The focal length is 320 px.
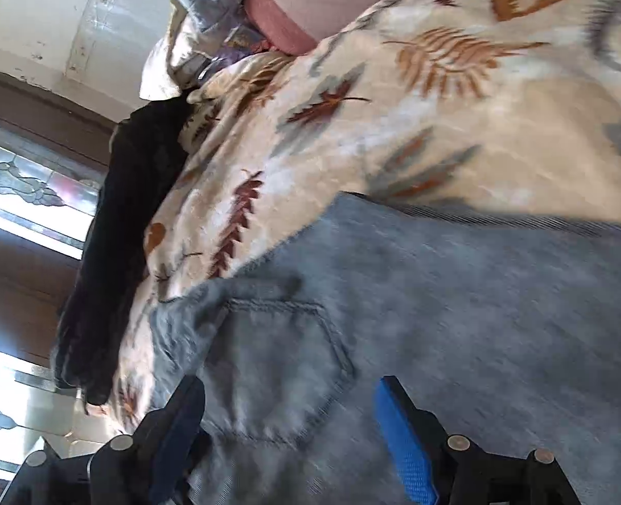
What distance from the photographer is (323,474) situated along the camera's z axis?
0.497ft

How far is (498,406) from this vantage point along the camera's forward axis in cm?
11.6

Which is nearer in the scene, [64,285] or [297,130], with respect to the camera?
[297,130]

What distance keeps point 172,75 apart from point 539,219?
75.8 cm

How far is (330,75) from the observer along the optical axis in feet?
1.230

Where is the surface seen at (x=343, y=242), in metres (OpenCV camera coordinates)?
(0.023, -0.007, 0.217)

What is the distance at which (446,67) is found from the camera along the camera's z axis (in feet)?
0.776

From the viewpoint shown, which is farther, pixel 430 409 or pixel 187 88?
pixel 187 88

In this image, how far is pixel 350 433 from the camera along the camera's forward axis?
15.7 cm

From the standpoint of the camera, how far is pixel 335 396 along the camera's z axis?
17.3 centimetres

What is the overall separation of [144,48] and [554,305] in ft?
4.009

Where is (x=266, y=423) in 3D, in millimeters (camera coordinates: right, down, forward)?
(-29, 113, 186)

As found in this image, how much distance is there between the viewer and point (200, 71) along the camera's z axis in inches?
24.49

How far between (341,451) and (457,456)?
0.365ft

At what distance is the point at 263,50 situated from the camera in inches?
22.35

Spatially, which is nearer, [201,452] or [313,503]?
[313,503]

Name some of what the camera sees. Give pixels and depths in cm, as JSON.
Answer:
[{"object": "jeans", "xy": [460, 344], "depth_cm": 14.2}, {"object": "pocket", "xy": [281, 370], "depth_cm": 20.4}]

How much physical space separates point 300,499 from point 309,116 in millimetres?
380
